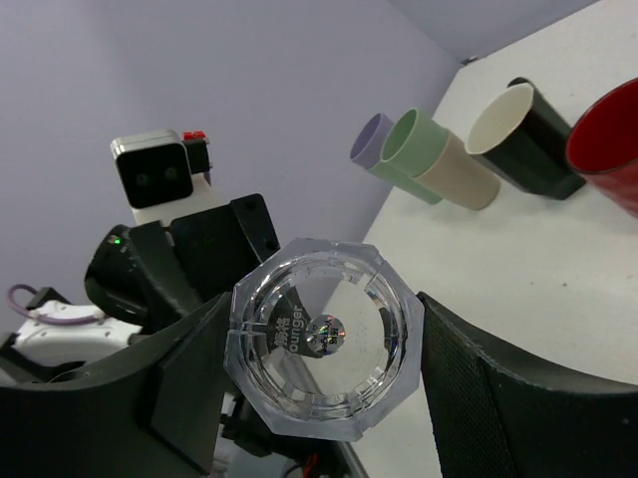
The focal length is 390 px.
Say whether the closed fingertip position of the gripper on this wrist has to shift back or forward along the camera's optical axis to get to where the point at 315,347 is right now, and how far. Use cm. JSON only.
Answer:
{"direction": "back", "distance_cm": 3.0}

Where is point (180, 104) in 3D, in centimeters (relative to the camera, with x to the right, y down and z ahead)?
(-27.5, -26.6, 73.4)

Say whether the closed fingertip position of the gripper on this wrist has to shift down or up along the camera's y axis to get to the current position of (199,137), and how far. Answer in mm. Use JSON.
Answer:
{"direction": "up", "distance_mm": 90}

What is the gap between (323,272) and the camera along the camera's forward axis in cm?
12.4

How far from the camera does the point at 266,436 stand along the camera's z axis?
52.1 centimetres

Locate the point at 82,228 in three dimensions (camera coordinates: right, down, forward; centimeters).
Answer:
(-45.1, -3.1, 71.5)

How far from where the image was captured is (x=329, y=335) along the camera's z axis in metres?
0.12

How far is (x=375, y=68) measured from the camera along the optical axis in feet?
2.72

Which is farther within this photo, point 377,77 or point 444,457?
point 377,77

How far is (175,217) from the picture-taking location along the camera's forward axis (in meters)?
0.25

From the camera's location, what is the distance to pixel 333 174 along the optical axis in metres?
0.83

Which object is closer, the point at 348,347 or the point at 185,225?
the point at 348,347

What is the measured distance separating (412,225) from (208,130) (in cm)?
42.6

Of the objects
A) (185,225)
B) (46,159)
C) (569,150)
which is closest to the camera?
(185,225)

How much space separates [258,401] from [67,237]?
0.75 meters

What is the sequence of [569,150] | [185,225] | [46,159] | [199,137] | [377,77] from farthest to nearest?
1. [377,77]
2. [46,159]
3. [569,150]
4. [199,137]
5. [185,225]

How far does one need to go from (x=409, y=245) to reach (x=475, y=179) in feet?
0.60

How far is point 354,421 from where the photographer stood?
11.1cm

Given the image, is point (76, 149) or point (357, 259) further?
point (76, 149)

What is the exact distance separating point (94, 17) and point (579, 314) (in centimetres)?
84.7

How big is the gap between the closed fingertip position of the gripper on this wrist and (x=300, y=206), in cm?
68.4

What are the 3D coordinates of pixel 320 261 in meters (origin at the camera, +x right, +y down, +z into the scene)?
(-0.002, 0.005, 0.124)

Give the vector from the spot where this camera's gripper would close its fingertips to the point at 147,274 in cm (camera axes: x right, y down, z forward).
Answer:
(-9.5, -0.2, 5.9)

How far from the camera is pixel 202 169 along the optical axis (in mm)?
264

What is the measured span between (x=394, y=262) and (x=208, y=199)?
456 mm

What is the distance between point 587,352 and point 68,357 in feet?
1.70

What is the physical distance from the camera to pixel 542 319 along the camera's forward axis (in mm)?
364
